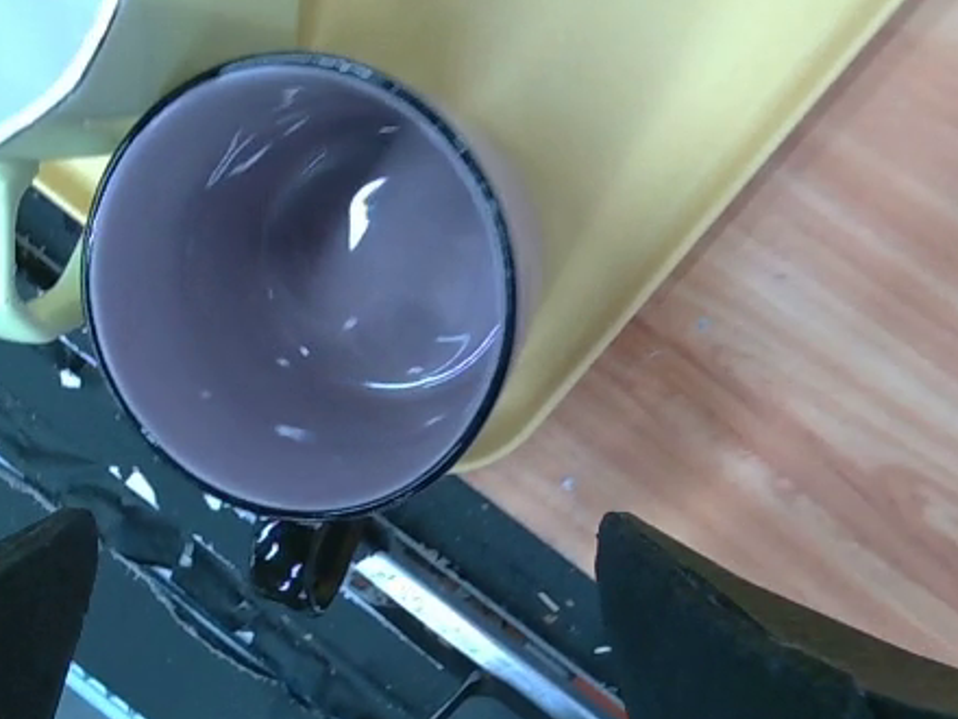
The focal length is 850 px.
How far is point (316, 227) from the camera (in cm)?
23.1
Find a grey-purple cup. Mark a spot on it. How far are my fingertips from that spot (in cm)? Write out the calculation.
Where the fingertips would meet: pixel (342, 535), depth ≈ 14.9 cm
Grey-purple cup: pixel (297, 290), depth ≈ 23.4 cm
Forward = object depth − fingertip depth = 23.4 − 14.9 = 8.5 cm
Right of the fingertips ≈ -1.6 cm
Down from the fingertips ≈ -5.6 cm
Total distance = √(forward² + right² + down²) = √(8.5² + (-1.6)² + (-5.6)²) = 10.3 cm
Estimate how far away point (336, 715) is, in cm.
29.3
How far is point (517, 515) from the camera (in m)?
0.255
